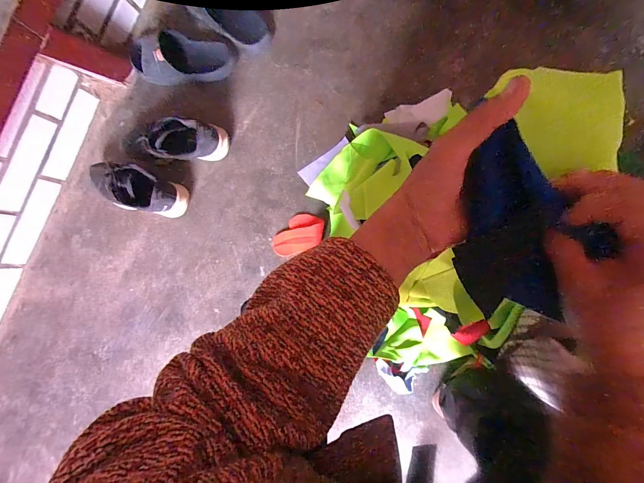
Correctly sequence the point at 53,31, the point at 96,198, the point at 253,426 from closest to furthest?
the point at 253,426 → the point at 53,31 → the point at 96,198

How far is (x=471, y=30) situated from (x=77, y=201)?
3.428 feet

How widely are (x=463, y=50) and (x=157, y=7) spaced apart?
0.76 meters

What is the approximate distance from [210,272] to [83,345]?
0.38m

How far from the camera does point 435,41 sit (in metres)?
0.71

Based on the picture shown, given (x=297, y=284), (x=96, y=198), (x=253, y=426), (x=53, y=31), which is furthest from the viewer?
(x=96, y=198)

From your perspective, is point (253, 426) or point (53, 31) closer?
point (253, 426)

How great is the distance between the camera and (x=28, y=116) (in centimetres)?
70.0

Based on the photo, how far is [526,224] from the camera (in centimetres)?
23.0

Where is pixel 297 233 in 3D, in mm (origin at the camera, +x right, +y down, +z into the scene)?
(-57, -19, 744)

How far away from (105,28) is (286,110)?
47.8 centimetres

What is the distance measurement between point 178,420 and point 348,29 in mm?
838

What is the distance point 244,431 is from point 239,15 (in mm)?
886

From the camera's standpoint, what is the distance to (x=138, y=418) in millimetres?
192

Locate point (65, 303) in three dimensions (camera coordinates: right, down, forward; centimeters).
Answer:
(-66.5, 16.1, 81.6)

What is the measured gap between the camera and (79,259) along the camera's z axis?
0.83 meters

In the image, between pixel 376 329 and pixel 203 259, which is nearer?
pixel 376 329

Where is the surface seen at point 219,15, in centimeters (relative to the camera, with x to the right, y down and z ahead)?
(-25.1, -55.3, 76.8)

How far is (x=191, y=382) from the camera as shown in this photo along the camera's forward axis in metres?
0.21

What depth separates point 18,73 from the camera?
25.05 inches

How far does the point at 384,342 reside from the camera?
68.1 centimetres

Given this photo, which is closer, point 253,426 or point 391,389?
point 253,426

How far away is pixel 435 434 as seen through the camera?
0.68 m
